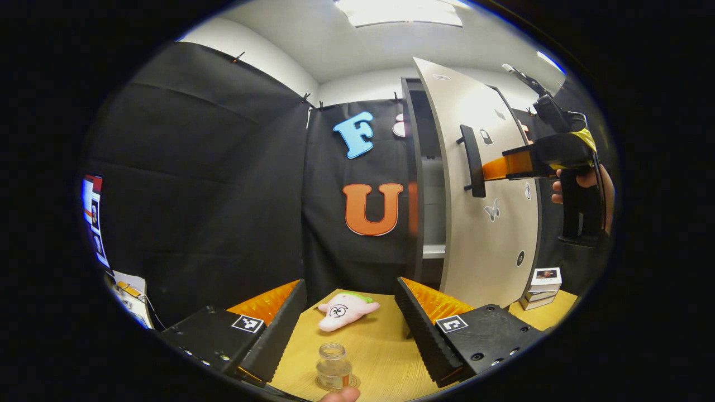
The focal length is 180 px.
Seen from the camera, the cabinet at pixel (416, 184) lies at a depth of 412 millimetres.
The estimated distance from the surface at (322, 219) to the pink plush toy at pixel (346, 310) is 550 millimetres.
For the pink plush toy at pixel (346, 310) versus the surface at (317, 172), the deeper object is the surface at (317, 172).
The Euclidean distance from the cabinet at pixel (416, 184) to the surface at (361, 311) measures 465 millimetres.
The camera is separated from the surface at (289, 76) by 1503 millimetres.
